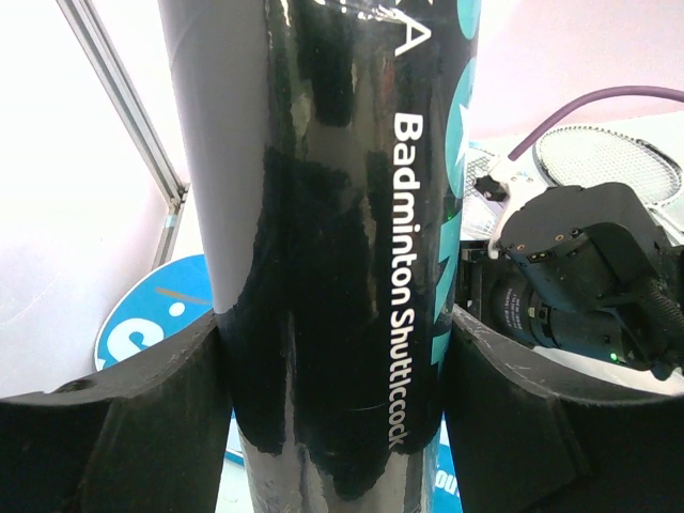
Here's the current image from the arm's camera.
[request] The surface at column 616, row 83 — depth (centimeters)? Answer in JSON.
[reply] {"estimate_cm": 72.5}
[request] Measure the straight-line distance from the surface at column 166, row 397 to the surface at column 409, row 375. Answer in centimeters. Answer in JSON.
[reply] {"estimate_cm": 5.3}
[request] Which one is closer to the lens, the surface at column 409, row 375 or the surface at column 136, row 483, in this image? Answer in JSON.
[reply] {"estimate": "surface at column 136, row 483"}
